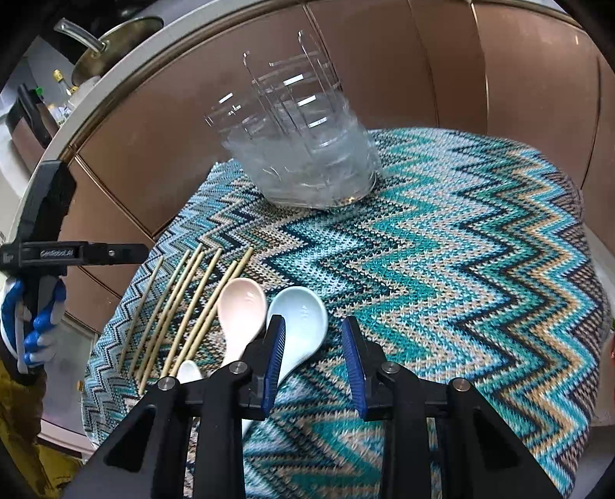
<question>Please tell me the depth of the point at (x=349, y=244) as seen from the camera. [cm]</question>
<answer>It's roughly 19.9cm from the lens.</answer>
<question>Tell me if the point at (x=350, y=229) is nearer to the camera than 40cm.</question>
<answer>Yes.</answer>
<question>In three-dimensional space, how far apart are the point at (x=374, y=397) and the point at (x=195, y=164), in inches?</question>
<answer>Just about 20.5in.</answer>
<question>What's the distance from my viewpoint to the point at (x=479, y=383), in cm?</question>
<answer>It's about 9.5cm away.</answer>
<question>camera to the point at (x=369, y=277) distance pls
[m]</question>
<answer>0.171m.</answer>
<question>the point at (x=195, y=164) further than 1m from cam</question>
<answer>No.</answer>
